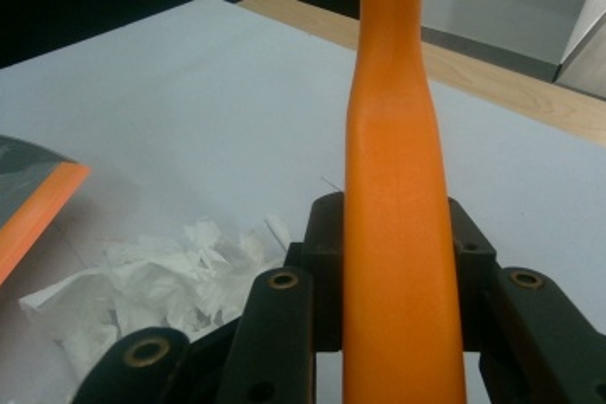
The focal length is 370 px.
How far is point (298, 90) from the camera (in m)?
0.34
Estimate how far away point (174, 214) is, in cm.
23.9
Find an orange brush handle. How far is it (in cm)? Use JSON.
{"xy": [403, 366], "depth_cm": 6.5}
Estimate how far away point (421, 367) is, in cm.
6.5
